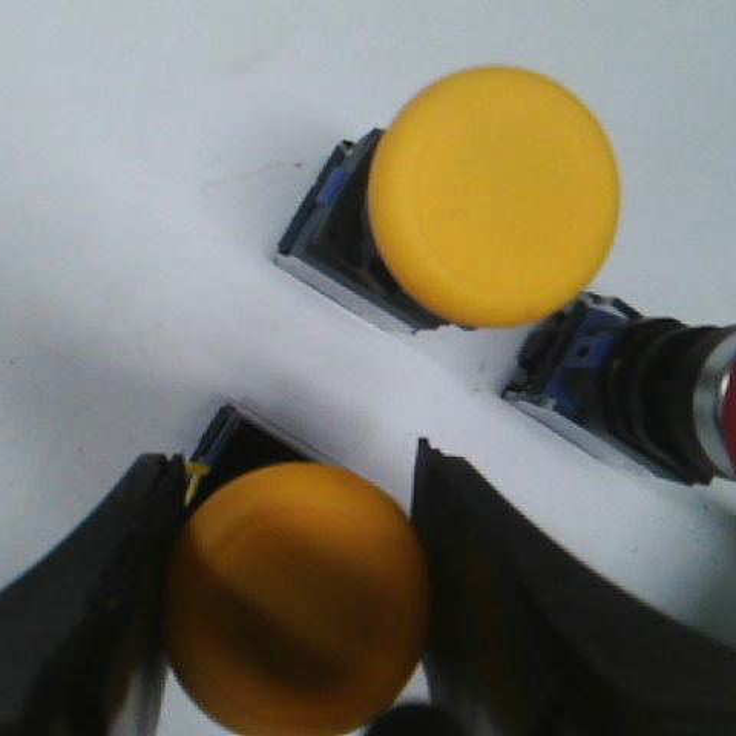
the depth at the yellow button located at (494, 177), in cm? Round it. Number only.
11
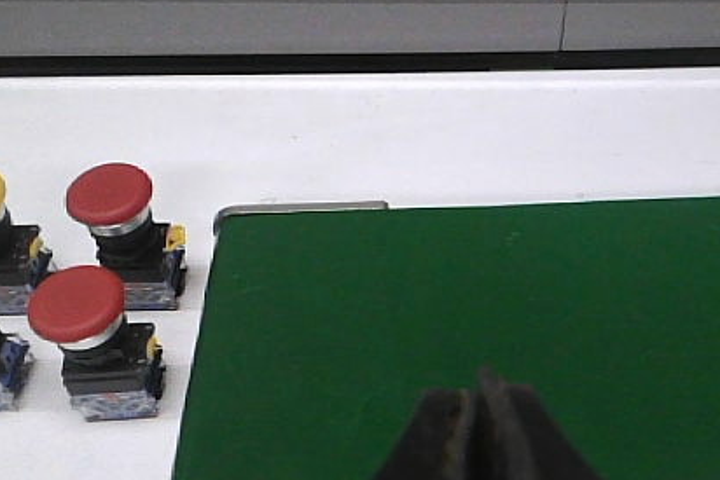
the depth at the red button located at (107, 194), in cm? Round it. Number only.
39
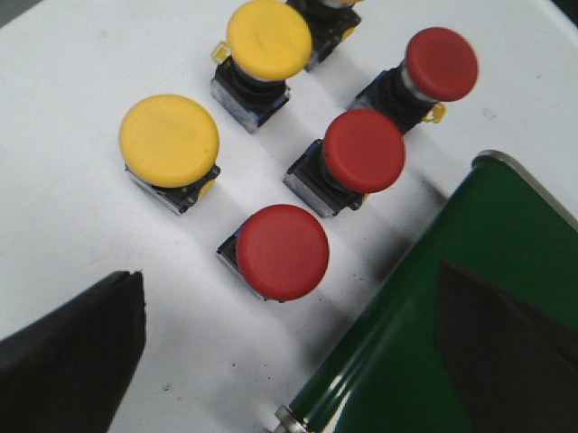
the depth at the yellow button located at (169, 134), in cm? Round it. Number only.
18
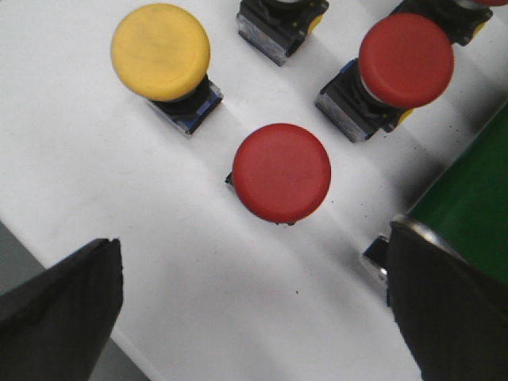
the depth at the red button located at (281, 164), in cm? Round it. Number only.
15
